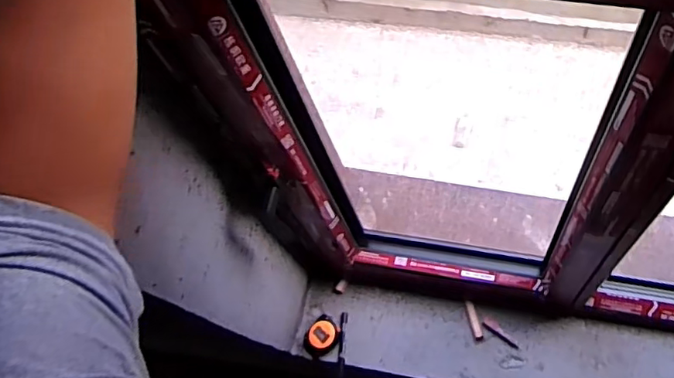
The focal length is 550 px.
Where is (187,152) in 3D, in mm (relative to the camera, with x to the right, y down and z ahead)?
(-183, -49, 762)

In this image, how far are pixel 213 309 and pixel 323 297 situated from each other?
0.437 m

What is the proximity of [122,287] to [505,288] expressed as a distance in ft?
3.007

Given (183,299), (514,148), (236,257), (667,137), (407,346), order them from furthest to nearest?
1. (514,148)
2. (407,346)
3. (236,257)
4. (183,299)
5. (667,137)

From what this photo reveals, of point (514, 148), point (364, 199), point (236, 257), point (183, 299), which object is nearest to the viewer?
point (183, 299)

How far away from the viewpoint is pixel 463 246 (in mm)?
1281

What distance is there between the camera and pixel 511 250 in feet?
4.173

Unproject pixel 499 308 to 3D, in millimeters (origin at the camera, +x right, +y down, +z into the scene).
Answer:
(366, 267, 1200)

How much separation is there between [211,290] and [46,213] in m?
0.534

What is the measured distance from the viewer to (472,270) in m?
1.158

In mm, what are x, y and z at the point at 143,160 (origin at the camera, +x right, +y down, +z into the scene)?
(-210, -35, 681)

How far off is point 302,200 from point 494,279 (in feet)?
1.576

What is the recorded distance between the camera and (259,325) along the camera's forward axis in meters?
1.096

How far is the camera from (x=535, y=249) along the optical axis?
1249 mm

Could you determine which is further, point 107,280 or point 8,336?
point 107,280

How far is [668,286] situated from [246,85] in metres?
0.981

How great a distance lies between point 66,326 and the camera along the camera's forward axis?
12.87 inches

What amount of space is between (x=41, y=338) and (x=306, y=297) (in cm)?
100.1

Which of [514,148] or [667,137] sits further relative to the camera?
[514,148]

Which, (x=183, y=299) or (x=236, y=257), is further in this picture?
(x=236, y=257)

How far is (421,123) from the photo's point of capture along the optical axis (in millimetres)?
2922

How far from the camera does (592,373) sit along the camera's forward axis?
1.125 meters

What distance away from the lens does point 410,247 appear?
1273 millimetres
